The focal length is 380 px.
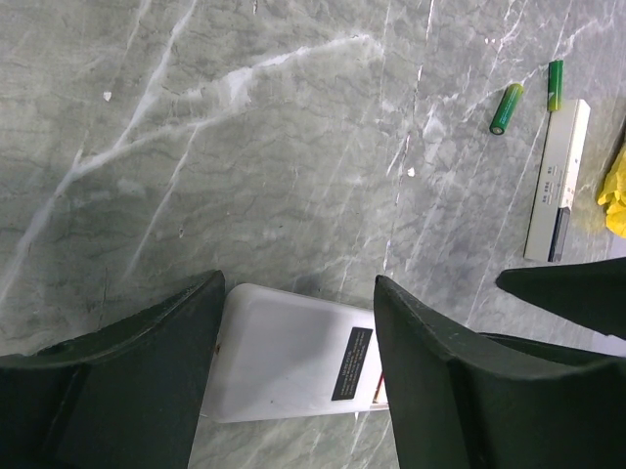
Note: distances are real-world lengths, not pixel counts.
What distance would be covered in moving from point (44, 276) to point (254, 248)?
7.5 cm

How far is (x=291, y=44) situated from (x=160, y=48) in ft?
0.186

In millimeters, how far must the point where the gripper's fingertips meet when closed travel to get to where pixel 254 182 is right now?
45

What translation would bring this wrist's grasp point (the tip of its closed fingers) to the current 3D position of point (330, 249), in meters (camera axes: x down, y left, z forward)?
(-0.011, -0.015, 0.043)

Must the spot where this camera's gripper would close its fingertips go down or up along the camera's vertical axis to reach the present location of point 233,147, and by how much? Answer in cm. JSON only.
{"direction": "up", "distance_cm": 5.3}

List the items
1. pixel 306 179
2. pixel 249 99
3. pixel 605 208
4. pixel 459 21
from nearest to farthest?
pixel 249 99 < pixel 306 179 < pixel 459 21 < pixel 605 208

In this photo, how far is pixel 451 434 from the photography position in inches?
2.65

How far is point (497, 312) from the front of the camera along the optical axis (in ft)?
1.127

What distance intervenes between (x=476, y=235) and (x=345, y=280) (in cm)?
14.5

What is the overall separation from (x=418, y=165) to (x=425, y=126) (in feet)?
0.079

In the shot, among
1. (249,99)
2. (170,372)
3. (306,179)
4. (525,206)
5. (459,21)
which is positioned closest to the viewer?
(170,372)

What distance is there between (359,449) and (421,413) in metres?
0.178

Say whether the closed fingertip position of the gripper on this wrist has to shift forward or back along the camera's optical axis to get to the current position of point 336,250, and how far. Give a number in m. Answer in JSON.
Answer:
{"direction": "forward", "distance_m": 0.046}

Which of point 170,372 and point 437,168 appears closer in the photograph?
point 170,372

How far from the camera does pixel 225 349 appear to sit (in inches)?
5.62

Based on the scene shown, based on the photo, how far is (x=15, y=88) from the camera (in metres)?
0.103

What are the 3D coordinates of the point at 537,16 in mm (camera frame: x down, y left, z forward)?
(-182, -185, 311)

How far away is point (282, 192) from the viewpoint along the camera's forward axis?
168mm

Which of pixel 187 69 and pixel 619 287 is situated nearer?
pixel 187 69

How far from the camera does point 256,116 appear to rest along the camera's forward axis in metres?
0.154

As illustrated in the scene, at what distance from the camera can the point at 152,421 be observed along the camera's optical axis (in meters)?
0.088

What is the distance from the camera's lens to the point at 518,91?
0.289 meters

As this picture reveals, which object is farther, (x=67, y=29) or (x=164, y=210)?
(x=164, y=210)

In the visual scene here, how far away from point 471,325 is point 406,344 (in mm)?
245

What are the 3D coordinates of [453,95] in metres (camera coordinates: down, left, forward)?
(-0.091, -0.091, 0.245)

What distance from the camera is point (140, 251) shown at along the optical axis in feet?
0.432

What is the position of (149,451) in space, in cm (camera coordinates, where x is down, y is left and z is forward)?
(4.9, 3.7, 8.7)
